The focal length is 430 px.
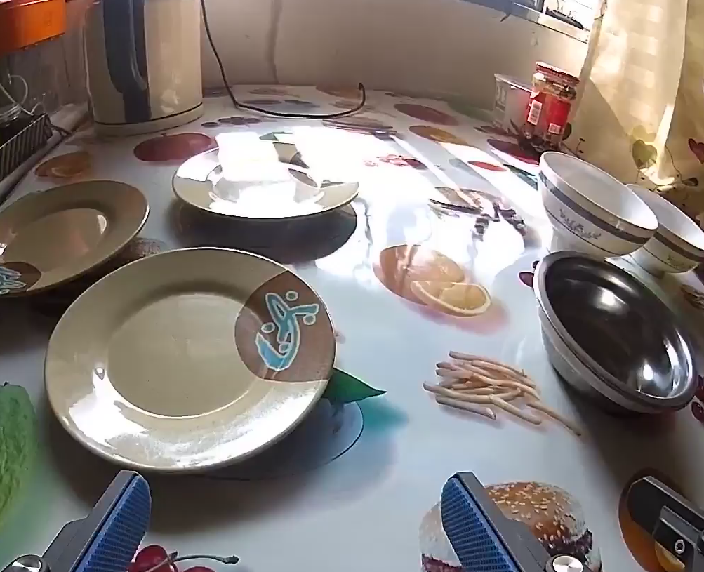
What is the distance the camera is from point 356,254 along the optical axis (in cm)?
29.3

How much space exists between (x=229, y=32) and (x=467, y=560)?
29.38 inches

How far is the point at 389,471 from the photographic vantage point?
0.174 meters

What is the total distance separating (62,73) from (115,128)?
11.76 inches

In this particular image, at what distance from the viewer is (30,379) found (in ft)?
0.584

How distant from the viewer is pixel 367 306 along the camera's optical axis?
0.254m

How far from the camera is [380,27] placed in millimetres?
641

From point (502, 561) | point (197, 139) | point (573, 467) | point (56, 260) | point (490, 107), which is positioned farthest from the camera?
point (490, 107)

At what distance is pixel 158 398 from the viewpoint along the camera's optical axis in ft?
0.592

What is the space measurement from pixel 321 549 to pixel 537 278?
18.7cm

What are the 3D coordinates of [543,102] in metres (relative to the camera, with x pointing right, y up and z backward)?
(0.266, 0.258, -0.513)

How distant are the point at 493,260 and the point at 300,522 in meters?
0.238

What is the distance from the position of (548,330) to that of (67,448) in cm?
25.0

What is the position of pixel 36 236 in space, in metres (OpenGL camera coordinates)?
(-0.233, 0.048, -0.261)

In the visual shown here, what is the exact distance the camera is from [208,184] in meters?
0.326

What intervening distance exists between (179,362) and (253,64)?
616mm

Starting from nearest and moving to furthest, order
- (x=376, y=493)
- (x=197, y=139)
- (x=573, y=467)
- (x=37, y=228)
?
(x=376, y=493) → (x=573, y=467) → (x=37, y=228) → (x=197, y=139)

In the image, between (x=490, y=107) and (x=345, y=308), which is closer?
(x=345, y=308)

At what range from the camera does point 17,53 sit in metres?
0.396

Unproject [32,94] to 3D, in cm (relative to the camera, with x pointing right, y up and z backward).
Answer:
(-46.0, 32.3, -47.7)

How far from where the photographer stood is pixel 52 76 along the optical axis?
52.5cm

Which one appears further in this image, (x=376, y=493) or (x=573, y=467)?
(x=573, y=467)

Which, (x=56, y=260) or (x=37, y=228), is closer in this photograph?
(x=56, y=260)
